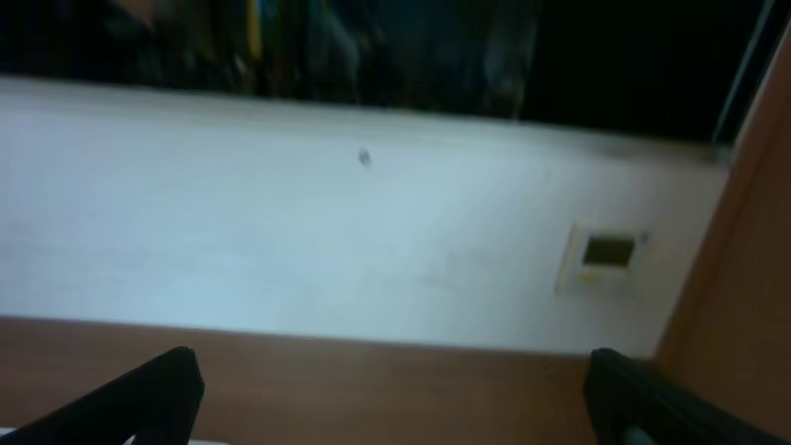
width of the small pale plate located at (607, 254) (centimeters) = 14
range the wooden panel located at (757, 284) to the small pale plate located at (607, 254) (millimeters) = 190
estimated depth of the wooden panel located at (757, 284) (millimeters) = 560
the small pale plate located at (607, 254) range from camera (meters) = 0.65
